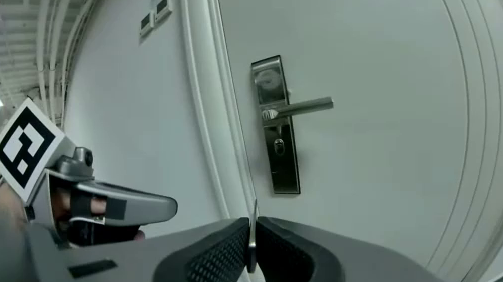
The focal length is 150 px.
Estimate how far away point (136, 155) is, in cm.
63.5
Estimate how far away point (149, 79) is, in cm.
47.7
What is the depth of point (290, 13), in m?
0.268
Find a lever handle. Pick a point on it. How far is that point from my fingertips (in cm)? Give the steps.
Where the fingertips would meet: at (246, 218), depth ~ 10.7 cm
Lever handle: at (323, 103), depth ~ 23.8 cm
Forward = object depth - fingertip depth = 23.8 - 10.7 = 13.1 cm
Right of the fingertips ~ 12.0 cm
Down from the fingertips ~ -12.6 cm
Total distance = sqrt(forward**2 + right**2 + down**2) = sqrt(13.1**2 + 12.0**2 + (-12.6)**2) = 21.8 cm
